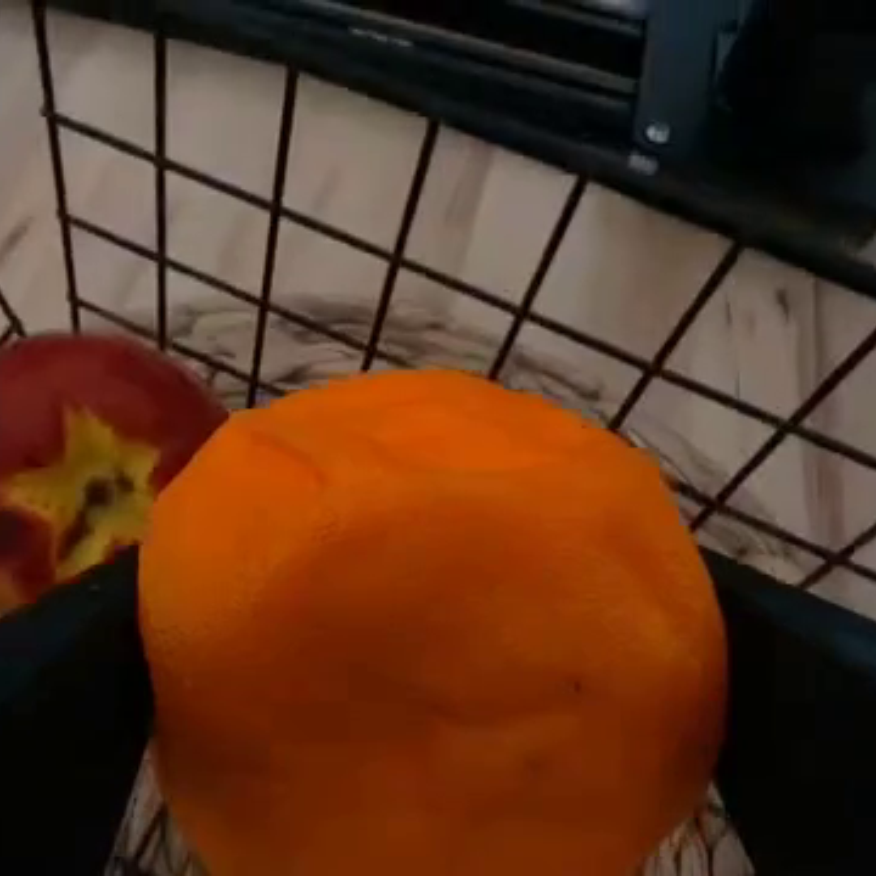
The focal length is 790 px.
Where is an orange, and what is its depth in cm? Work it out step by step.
Pixel: (436, 643)
Edges: (142, 624), (721, 624)
Size in the image = 721 − 142 = 579 px
True size ≈ 6.5 cm
Depth = focal length × true size / size in the image = 790 × 6.5 / 579 = 8.9 cm
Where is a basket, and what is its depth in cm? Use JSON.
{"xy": [874, 412], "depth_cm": 28.2}
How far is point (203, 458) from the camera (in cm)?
9.7
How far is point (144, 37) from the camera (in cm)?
33.9
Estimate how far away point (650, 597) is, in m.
0.085
